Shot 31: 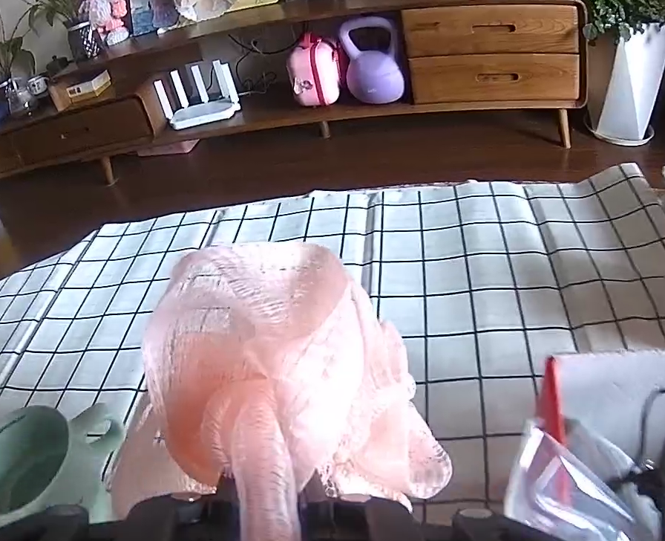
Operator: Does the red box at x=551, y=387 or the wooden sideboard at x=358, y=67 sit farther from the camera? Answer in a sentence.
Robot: Of the red box at x=551, y=387 and the wooden sideboard at x=358, y=67, the one with the larger depth is the wooden sideboard.
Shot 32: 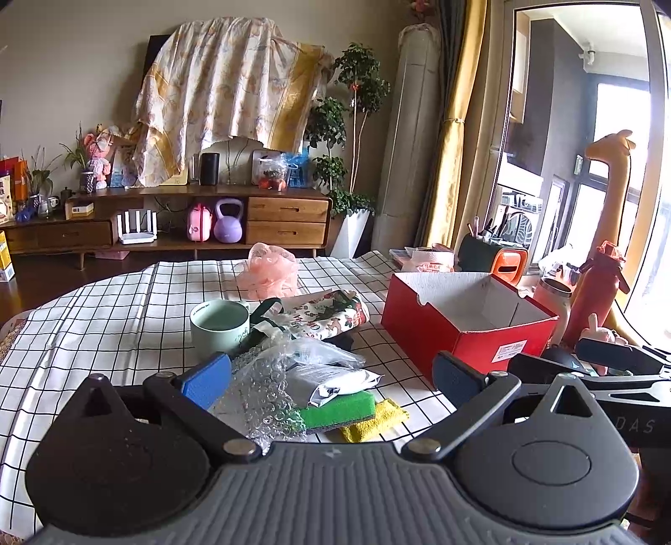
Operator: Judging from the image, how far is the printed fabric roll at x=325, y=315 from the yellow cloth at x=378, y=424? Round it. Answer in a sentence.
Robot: distance from the printed fabric roll at x=325, y=315 to the yellow cloth at x=378, y=424 is roughly 18 centimeters
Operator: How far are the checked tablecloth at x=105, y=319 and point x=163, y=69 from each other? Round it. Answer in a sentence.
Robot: The straight-line distance between the checked tablecloth at x=105, y=319 and point x=163, y=69 is 169 centimeters.
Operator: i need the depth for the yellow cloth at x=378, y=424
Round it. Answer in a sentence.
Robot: The yellow cloth at x=378, y=424 is at a depth of 34 centimeters.
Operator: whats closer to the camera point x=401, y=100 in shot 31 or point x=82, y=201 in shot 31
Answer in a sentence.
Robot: Between point x=401, y=100 in shot 31 and point x=82, y=201 in shot 31, the one that comes first in depth is point x=401, y=100 in shot 31.
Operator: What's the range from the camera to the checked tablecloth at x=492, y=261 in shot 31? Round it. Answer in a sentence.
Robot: The distance from the camera to the checked tablecloth at x=492, y=261 in shot 31 is 46 centimeters.
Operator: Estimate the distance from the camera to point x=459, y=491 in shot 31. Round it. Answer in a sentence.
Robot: Point x=459, y=491 in shot 31 has a depth from the camera of 30 centimeters.
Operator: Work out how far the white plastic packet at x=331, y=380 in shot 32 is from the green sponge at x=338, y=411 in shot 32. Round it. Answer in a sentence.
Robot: The green sponge at x=338, y=411 in shot 32 lies at a distance from the white plastic packet at x=331, y=380 in shot 32 of about 3 centimeters.
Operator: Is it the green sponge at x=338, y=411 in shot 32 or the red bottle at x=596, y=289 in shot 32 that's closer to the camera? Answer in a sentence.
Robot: Of the red bottle at x=596, y=289 in shot 32 and the green sponge at x=338, y=411 in shot 32, the one nearer the lens is the green sponge.
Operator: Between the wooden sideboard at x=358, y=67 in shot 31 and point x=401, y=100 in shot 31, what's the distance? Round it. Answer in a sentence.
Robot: The wooden sideboard at x=358, y=67 in shot 31 and point x=401, y=100 in shot 31 are 16 centimeters apart.
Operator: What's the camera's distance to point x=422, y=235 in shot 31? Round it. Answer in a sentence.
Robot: Relative to the camera, point x=422, y=235 in shot 31 sits at a depth of 51 centimeters.
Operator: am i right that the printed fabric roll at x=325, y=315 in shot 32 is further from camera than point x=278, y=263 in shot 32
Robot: no
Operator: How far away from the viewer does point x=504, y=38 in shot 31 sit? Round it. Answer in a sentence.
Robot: The distance from the camera to point x=504, y=38 in shot 31 comes out to 137 centimeters.
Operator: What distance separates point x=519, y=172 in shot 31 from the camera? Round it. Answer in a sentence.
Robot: Seen from the camera, point x=519, y=172 in shot 31 lies at a depth of 147 centimeters.
